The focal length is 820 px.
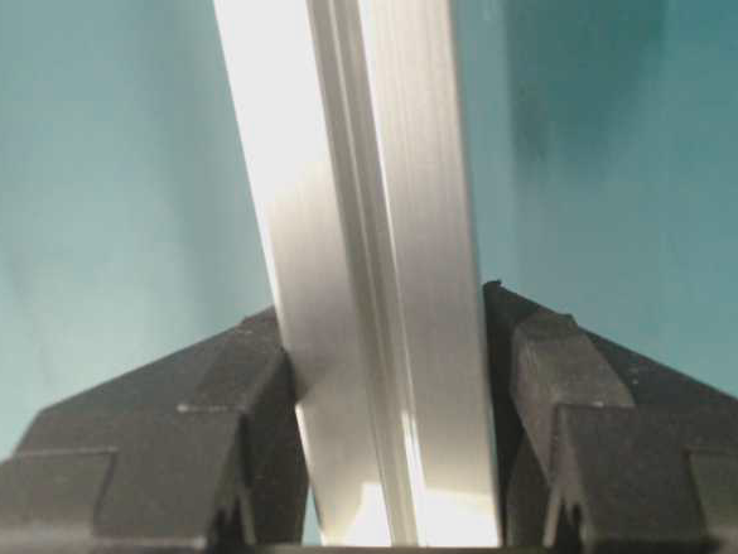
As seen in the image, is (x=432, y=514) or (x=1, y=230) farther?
(x=1, y=230)

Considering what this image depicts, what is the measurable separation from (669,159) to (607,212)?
2.8 centimetres

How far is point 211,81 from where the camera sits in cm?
28.7

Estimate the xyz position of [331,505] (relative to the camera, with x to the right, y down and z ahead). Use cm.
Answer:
(-0.6, 3.5, 12.5)

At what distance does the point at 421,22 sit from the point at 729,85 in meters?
0.213

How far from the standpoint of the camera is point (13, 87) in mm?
293

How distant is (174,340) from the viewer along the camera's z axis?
32.5cm

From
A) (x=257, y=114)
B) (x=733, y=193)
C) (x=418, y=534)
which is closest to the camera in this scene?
(x=257, y=114)

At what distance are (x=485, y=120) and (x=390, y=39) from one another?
190 mm

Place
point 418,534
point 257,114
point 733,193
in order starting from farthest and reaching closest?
point 733,193 > point 418,534 > point 257,114

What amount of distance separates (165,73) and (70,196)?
2.38 inches

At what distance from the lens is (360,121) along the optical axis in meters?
0.107

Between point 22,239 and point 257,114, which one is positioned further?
point 22,239

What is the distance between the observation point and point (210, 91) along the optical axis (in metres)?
0.289

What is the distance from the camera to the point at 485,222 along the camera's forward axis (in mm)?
301

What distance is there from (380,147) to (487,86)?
186mm

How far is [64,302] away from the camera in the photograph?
321 millimetres

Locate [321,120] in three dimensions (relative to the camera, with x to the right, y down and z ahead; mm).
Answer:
(-6, -20, 104)

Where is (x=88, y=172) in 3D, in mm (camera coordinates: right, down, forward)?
(-103, -39, 303)

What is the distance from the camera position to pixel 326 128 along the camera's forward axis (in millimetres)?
104

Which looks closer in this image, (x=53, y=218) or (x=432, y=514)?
(x=432, y=514)

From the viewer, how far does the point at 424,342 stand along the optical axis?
0.378 ft

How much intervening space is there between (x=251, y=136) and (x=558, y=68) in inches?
7.77
